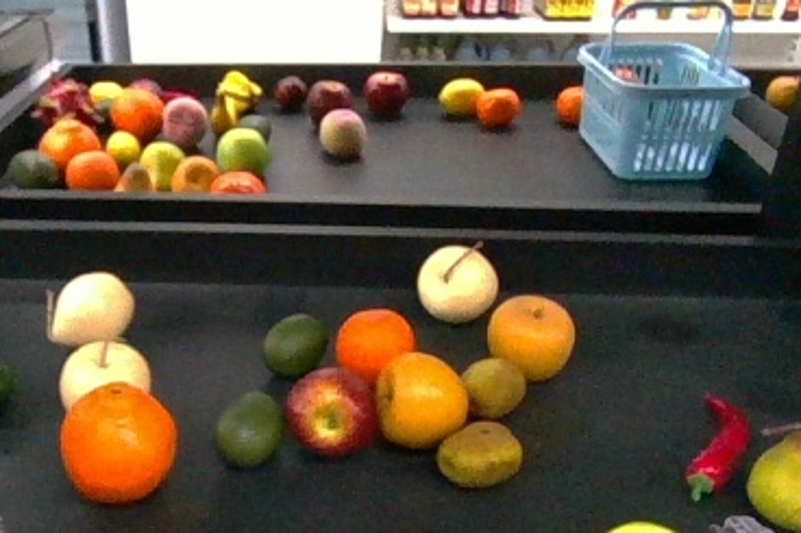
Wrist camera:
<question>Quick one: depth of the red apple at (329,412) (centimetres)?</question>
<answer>74.2 centimetres</answer>
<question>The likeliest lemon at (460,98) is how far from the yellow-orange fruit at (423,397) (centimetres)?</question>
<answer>107.7 centimetres</answer>
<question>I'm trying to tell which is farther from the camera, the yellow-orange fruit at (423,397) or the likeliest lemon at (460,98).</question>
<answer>The likeliest lemon</answer>
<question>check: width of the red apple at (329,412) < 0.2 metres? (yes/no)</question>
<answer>Yes</answer>
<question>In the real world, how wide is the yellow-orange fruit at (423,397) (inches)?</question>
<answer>3.3 inches</answer>
